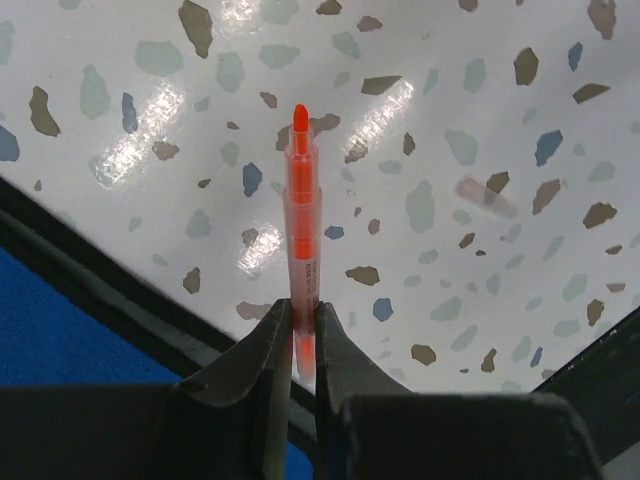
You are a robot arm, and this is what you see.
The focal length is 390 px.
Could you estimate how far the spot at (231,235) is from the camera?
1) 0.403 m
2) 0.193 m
2) 0.193 m

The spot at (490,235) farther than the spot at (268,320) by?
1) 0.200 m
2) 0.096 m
2) 0.096 m

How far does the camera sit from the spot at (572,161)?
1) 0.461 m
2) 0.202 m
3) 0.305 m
2) 0.202 m

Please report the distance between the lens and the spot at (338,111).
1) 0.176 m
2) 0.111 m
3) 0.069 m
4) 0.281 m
1) 0.176 m

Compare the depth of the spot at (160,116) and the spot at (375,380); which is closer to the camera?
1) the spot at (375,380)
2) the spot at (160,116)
1) the spot at (375,380)

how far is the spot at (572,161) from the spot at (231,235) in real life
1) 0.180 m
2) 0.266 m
1) 0.180 m

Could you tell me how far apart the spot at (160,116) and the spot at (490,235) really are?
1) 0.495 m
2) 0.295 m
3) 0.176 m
3) 0.176 m

